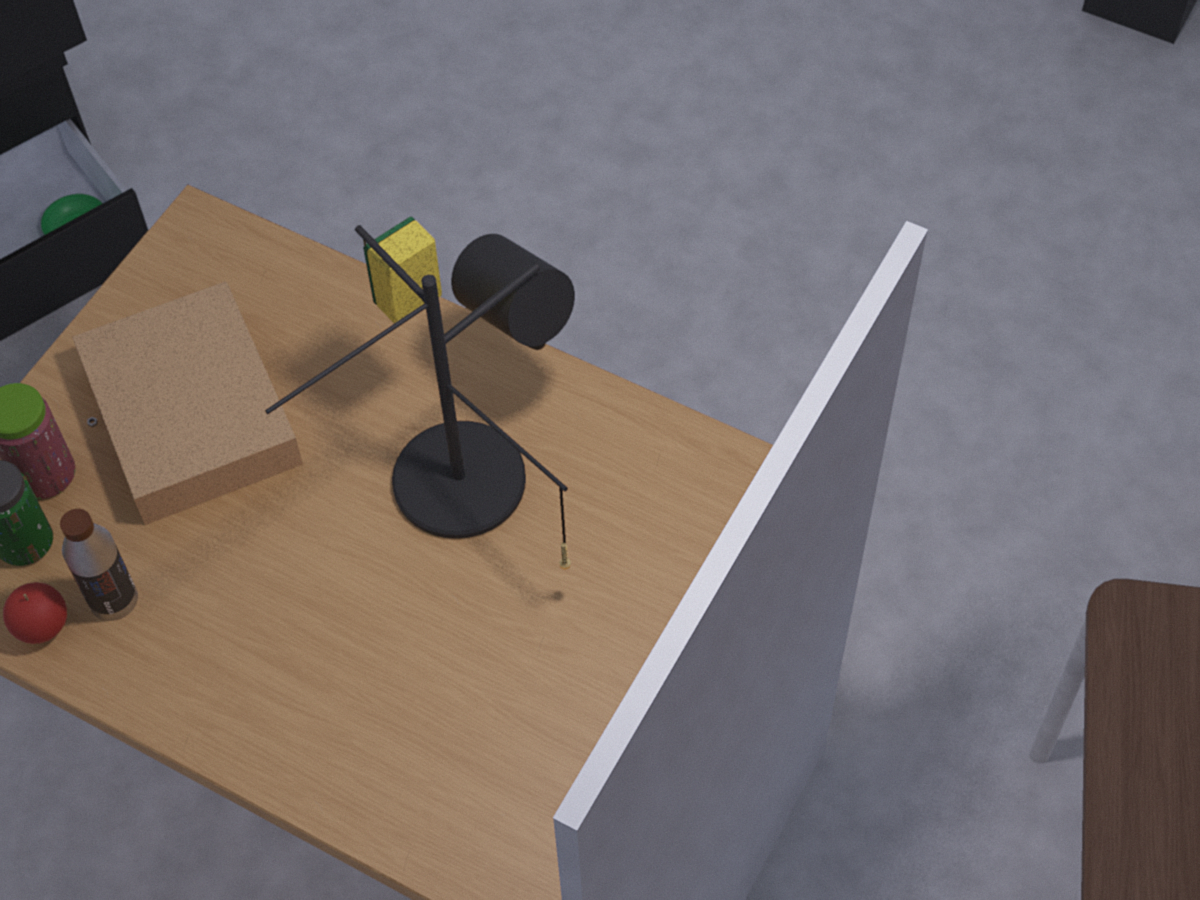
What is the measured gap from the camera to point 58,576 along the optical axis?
2.028m

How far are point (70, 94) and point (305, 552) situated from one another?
4.309ft

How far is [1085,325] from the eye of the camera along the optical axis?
9.955 feet

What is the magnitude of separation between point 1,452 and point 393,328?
0.488m

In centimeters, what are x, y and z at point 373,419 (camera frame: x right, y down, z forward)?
(-24.6, -3.3, 212.4)

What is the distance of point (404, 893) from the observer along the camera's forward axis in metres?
1.863

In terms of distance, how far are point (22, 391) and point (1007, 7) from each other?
2.037m

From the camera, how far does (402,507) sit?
2.050 m

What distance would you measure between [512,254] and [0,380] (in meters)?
1.371

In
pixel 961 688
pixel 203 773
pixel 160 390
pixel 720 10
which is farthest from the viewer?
pixel 720 10

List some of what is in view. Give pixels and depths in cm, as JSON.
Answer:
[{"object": "bottle", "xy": [97, 566], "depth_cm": 190.8}, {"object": "sponge", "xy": [411, 258], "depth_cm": 185.9}]

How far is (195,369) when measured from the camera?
6.880ft

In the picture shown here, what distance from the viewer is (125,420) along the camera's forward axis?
206.4 cm

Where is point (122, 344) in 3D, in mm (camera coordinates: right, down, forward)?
(-517, -114, 2116)

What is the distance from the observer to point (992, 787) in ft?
8.643

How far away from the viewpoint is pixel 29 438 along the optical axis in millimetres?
1982

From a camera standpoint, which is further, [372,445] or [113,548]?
[372,445]
